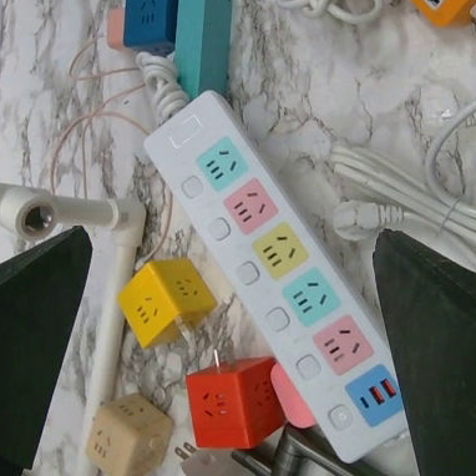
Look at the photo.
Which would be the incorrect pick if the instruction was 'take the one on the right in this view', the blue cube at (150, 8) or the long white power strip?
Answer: The blue cube
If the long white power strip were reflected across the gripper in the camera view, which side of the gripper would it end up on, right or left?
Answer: Left
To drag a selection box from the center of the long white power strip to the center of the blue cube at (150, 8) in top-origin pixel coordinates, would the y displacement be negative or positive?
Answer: Negative
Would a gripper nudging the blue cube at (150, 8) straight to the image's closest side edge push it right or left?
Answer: Left
